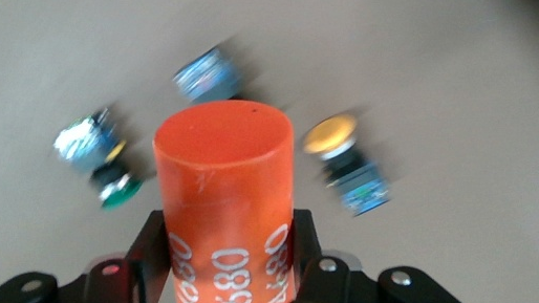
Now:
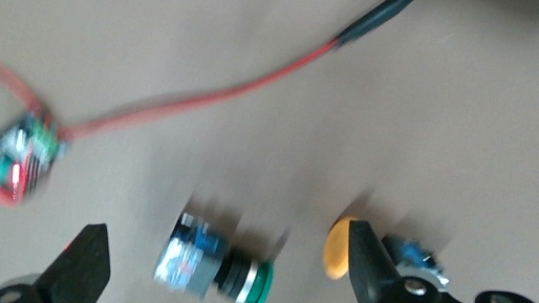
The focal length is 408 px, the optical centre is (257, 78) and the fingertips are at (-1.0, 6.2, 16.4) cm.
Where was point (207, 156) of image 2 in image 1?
[266, 10]
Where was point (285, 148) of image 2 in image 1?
[328, 37]
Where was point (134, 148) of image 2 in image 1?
out of view
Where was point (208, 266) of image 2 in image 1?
[221, 92]
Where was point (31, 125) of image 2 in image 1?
out of view
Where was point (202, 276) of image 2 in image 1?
[212, 97]
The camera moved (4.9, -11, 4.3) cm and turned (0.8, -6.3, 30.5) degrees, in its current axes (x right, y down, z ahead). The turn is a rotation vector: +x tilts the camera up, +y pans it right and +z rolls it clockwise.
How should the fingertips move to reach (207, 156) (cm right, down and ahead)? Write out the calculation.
Match in image 1: (266, 10)
Lens distortion: small
Without the rotation = (266, 10) rotated by (-0.8, 6.3, -30.5) degrees = (274, 9)
Disparity in y = 9 - 156 = -147 px
Pixels from centre = 9 - 78 = -69 px
Depth = (focal length * move down - pixels from centre * move ahead) / disparity = (408 * (-11) - (-69) * 4.3) / (-147) = (-4488 - (-296.7)) / (-147) = -4191.3 / (-147) = 28.5 cm
Right of the camera = (x - centre x) * depth / focal length = (207 - 257) * 28.5 / 408 = -3.5 cm
Down from the camera = (y - centre y) * depth / focal length = (156 - 78) * 28.5 / 408 = 5.4 cm
Offset = (right, down, depth) - fingertips = (-3.5, 5.4, 28.5) - (-1.0, 6.2, 16.4) = (-2.5, -0.8, 12.1) cm
If I closed now, would that point be between the fingertips? no
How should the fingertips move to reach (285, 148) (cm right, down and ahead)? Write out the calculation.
Match in image 1: (328, 37)
Lens distortion: small
Without the rotation = (328, 37) rotated by (-0.8, 6.3, -30.5) degrees = (343, -1)
Disparity in y = -1 - 148 = -149 px
Pixels from centre = -1 - 78 = -79 px
Depth = (focal length * move down - pixels from centre * move ahead) / disparity = (408 * (-11) - (-79) * 4.3) / (-149) = (-4488 - (-339.7)) / (-149) = -4148.3 / (-149) = 27.8 cm
Right of the camera = (x - centre x) * depth / focal length = (285 - 257) * 27.8 / 408 = 1.9 cm
Down from the camera = (y - centre y) * depth / focal length = (148 - 78) * 27.8 / 408 = 4.8 cm
Offset = (right, down, depth) - fingertips = (1.9, 4.8, 27.8) - (-1.0, 6.2, 16.4) = (2.9, -1.4, 11.4) cm
If I closed now, would that point be between the fingertips? no
